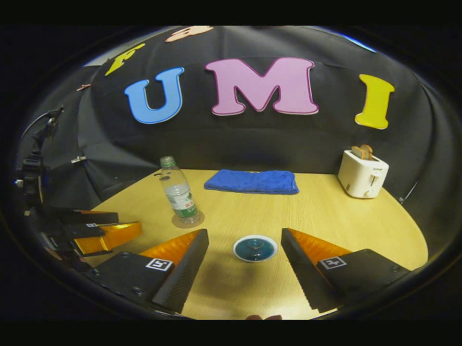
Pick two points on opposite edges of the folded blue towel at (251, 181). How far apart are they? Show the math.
Actual span ≈ 33.9 cm
Edges: (207, 180), (296, 183)
Apparent span = √((296 − 207)² + (183 − 180)²) = 89 px
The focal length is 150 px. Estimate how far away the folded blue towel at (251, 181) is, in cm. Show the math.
Distance from the camera = focal length × actual span ÷ apparent span = 150 × 33.9 ÷ 89 = 57.1 cm
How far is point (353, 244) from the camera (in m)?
0.23
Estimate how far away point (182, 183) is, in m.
0.29
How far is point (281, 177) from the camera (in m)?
0.56
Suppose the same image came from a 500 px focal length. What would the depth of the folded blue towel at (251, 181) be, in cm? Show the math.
Distance from the camera = focal length × actual span ÷ apparent span = 500 × 33.9 ÷ 89 = 190.4 cm
